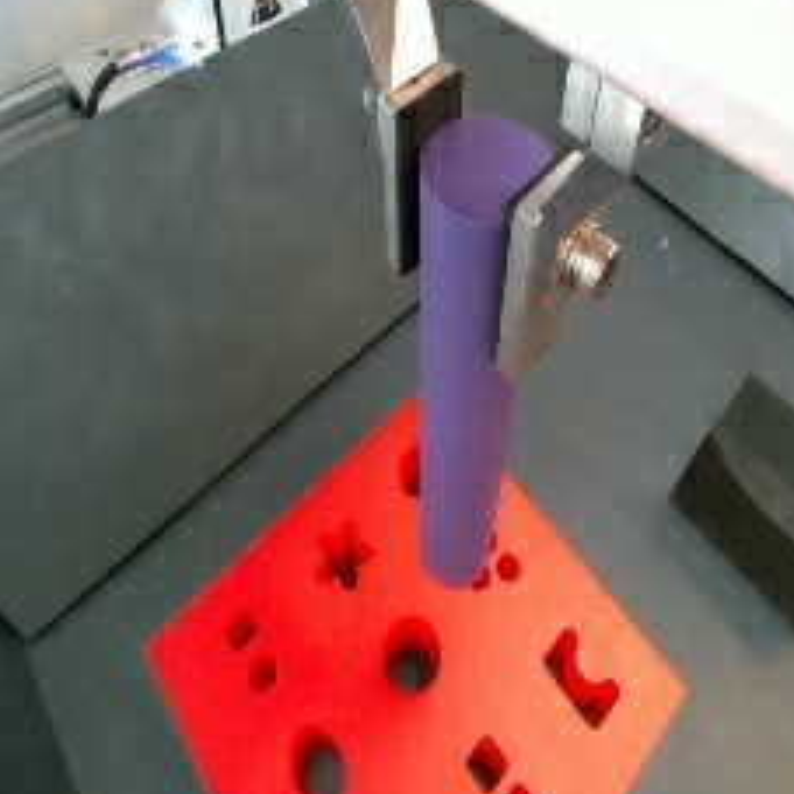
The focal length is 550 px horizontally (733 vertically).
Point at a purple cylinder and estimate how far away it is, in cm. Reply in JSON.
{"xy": [470, 176], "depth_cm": 13.3}
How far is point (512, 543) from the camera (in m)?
0.360
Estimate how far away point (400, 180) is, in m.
0.141
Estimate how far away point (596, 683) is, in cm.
32.4
